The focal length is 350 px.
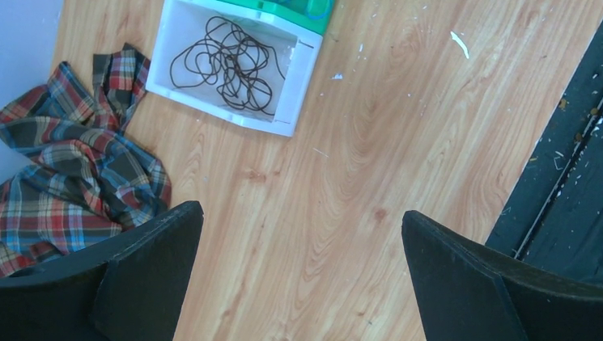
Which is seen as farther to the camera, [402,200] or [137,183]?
[137,183]

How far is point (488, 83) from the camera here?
365 millimetres

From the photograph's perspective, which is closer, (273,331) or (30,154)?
(273,331)

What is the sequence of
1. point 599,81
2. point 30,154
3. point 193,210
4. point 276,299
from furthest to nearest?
1. point 30,154
2. point 276,299
3. point 599,81
4. point 193,210

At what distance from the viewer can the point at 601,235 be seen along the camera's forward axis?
343 mm

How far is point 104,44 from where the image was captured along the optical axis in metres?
0.536

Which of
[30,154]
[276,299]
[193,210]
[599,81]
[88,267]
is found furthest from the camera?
[30,154]

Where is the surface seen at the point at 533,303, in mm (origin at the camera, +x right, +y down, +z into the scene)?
(42, 24, 63)

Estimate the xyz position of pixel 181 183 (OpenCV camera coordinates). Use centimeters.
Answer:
(-17.6, 2.0, 51.3)

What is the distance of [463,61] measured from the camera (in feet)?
1.217

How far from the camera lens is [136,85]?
516mm

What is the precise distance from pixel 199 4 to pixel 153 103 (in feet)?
0.619

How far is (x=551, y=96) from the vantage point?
0.347 meters

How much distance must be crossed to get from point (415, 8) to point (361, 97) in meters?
0.112

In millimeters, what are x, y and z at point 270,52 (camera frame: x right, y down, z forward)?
(-39, -148, 439)

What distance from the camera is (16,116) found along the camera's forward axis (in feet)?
1.824

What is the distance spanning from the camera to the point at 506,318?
7.1 cm

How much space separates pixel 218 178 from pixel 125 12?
28.8 centimetres

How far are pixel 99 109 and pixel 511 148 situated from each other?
56.2 centimetres

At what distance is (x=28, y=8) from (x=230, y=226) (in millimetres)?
451

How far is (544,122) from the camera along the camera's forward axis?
35.2 centimetres

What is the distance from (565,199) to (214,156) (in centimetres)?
41.8

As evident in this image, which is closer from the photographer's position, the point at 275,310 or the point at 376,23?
the point at 376,23
